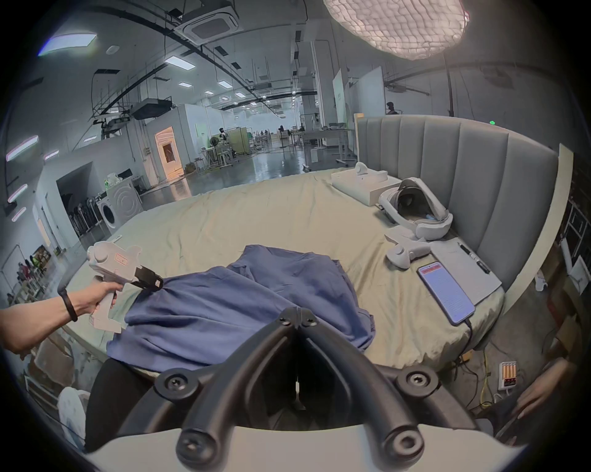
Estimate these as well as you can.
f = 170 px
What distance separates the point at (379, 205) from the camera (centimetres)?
54.9 centimetres.
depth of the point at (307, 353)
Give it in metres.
0.076 metres.
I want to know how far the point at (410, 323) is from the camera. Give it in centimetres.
24.4 centimetres.
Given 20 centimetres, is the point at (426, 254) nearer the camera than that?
No.
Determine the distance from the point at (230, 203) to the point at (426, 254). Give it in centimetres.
83.7 centimetres.
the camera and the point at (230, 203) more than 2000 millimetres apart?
No.
